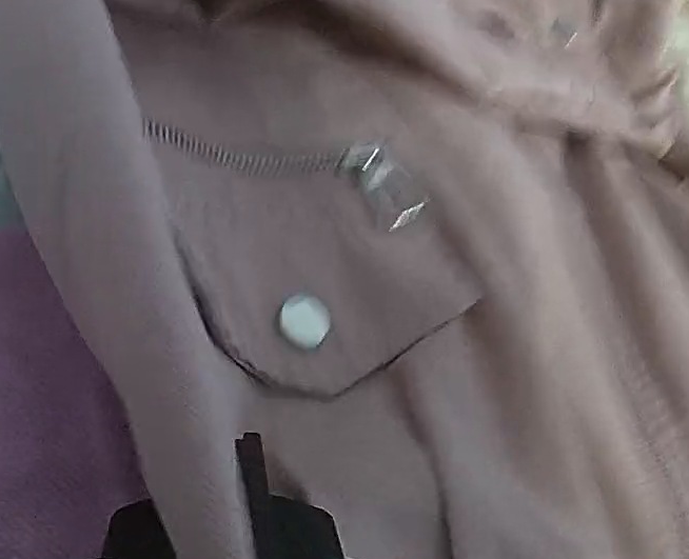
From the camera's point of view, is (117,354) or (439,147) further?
(439,147)

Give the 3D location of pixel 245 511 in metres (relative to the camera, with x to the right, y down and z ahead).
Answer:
(-0.014, 0.034, 0.090)

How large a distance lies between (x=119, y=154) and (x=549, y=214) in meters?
0.20

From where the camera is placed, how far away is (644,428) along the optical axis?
0.22 meters

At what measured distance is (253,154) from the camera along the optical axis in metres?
0.19

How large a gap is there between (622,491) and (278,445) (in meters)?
0.12

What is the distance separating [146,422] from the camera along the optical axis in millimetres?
95

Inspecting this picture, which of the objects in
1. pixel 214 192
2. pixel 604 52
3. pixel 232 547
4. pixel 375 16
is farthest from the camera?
pixel 604 52

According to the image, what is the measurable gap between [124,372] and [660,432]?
0.20m

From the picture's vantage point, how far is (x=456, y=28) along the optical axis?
271 mm

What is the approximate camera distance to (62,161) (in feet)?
0.38

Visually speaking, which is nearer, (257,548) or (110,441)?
(257,548)

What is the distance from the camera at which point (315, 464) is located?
15.4cm

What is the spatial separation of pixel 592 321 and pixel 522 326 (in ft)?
0.18

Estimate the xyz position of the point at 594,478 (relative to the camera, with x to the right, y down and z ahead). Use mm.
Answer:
(83, 62, 192)

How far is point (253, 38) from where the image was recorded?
0.23m

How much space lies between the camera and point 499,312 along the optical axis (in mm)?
200

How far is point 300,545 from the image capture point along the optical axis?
0.291 ft

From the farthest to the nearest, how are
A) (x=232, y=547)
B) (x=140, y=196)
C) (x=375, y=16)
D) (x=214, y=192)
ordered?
(x=375, y=16) > (x=214, y=192) > (x=140, y=196) > (x=232, y=547)

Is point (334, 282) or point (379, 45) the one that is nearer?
point (334, 282)

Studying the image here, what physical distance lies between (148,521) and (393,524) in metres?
0.08

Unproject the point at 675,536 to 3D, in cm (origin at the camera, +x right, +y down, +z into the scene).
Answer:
(12.0, 8.7, 19.4)

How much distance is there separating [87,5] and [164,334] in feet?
0.29
